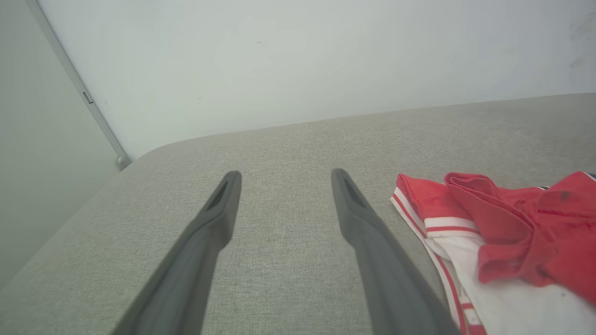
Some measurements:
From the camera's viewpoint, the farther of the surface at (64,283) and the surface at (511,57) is the surface at (511,57).
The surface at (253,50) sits sixty centimetres from the camera.
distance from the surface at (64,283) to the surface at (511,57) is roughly ninety-nine centimetres
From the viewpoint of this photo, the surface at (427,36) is fifty-seven centimetres away.
